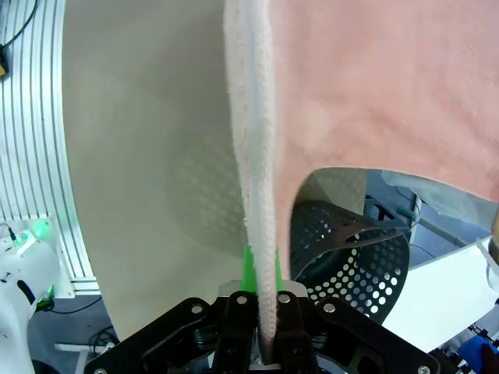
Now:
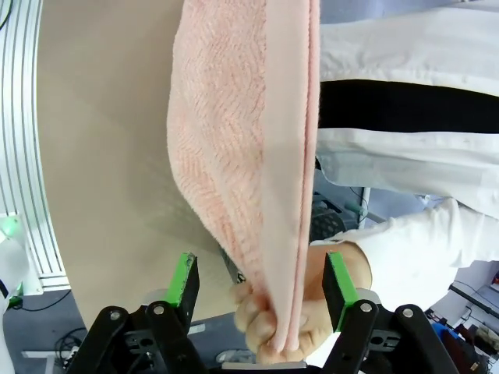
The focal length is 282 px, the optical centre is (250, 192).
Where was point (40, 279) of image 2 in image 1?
[72, 282]
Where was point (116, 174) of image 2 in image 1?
[152, 179]
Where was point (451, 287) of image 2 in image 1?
[497, 302]
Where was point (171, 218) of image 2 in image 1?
[214, 229]
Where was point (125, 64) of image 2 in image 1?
[161, 57]
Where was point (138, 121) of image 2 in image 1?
[177, 122]
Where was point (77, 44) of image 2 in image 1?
[106, 36]
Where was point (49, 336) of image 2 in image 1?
[84, 331]
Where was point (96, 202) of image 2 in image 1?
[130, 210]
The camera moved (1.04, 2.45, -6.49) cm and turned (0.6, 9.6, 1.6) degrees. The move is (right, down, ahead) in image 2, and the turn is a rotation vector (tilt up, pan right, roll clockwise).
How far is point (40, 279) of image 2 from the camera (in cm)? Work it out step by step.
In image 1: (72, 282)
Lens distortion: too large to triangulate
Depth by eye: about 60.5 cm
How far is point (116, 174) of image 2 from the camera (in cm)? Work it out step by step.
In image 1: (152, 179)
Lens distortion: too large to triangulate
Depth by eye: about 50.8 cm
